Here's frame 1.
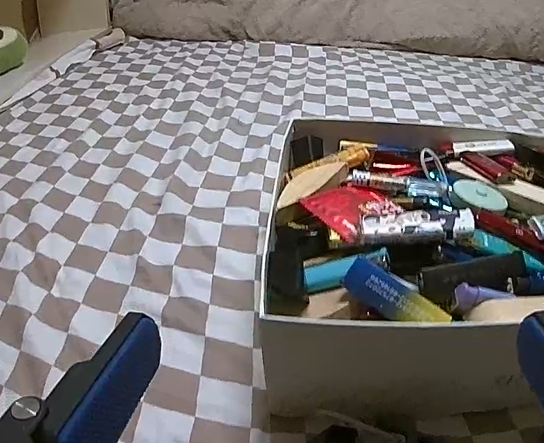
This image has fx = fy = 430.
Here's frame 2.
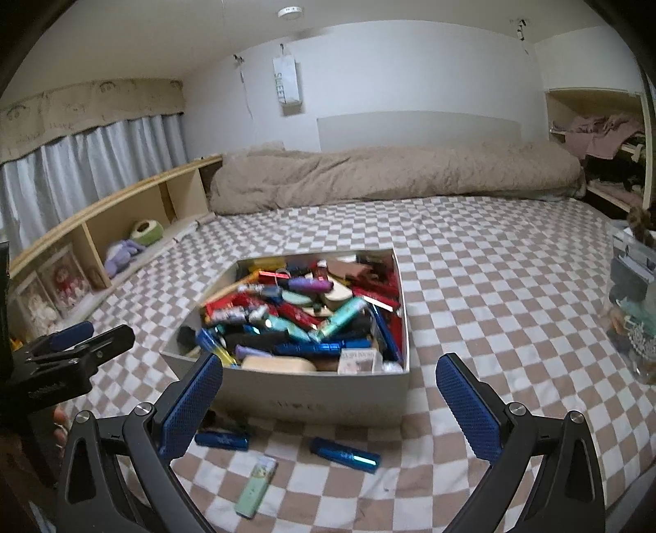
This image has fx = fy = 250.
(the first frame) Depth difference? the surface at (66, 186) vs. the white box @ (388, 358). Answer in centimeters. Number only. 27.2
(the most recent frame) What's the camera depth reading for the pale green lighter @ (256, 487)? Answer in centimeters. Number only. 19.6
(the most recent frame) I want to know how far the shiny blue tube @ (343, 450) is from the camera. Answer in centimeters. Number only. 23.6
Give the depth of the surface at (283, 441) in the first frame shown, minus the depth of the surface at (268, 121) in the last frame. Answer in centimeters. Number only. -91.4
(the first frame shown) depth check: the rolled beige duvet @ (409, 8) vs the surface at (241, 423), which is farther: rolled beige duvet @ (409, 8)
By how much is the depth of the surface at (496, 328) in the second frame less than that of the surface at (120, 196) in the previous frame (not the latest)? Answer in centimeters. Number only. 14.4
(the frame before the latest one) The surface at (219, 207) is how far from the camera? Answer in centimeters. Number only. 48.3
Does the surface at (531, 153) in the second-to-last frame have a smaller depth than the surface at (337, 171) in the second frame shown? yep
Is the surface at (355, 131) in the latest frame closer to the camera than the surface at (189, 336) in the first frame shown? nope
